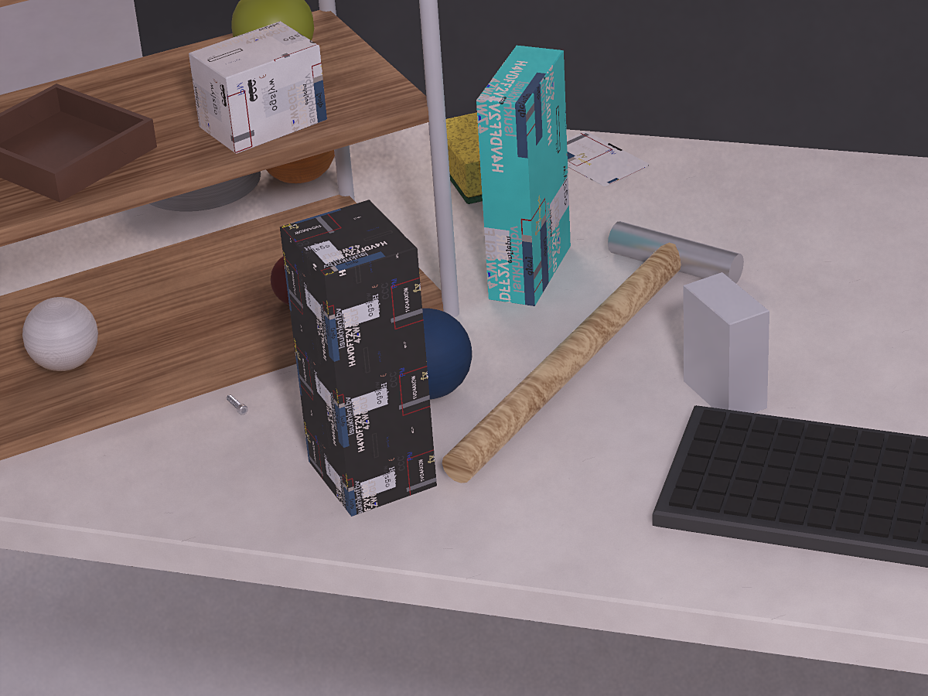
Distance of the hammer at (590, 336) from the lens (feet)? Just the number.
5.4
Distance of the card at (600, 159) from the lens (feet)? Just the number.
6.3
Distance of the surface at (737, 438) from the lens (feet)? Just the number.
5.0
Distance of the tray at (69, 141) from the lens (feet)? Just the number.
5.2
